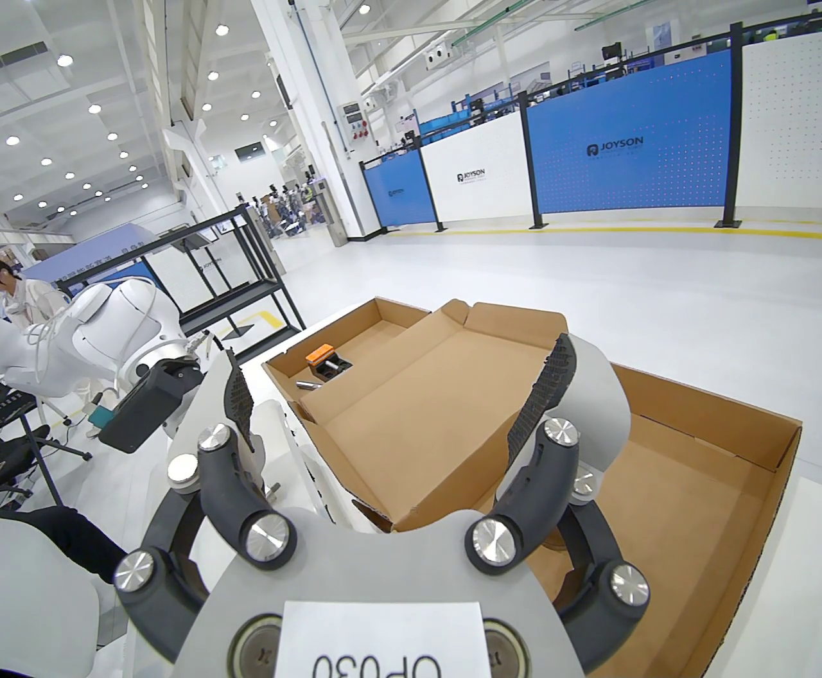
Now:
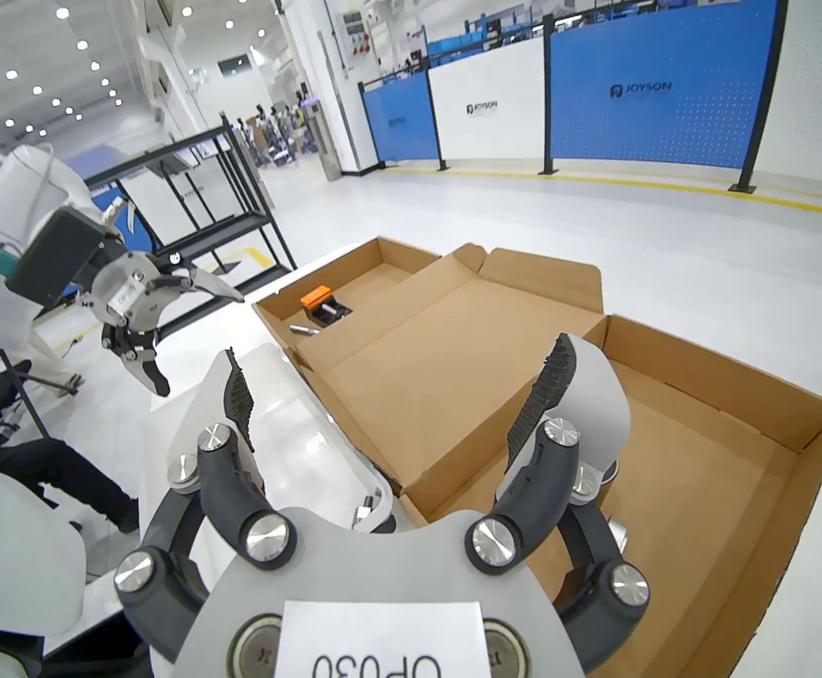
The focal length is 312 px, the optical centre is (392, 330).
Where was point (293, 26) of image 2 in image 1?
[300, 118]
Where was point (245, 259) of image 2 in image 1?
[258, 322]
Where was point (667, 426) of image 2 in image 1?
[644, 455]
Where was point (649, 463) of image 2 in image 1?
[629, 492]
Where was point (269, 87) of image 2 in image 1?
[281, 169]
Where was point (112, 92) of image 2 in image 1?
[138, 177]
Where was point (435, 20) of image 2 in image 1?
[425, 103]
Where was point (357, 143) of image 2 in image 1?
[360, 213]
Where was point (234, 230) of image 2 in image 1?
[249, 296]
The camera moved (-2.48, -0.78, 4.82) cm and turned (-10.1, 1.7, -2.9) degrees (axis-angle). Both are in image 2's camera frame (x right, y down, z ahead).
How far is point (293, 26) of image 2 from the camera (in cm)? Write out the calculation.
Match in image 1: (300, 118)
Lens distortion: too large to triangulate
Depth ≈ 383.5 cm
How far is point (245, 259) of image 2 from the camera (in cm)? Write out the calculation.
Match in image 1: (258, 322)
Lens distortion: small
With the camera's turn undone = (258, 322) rotated by (10.1, -1.7, 2.9) degrees = (246, 258)
Shift in x = 246 - 245 = 1 px, too small to triangulate
Depth ≈ 334.5 cm
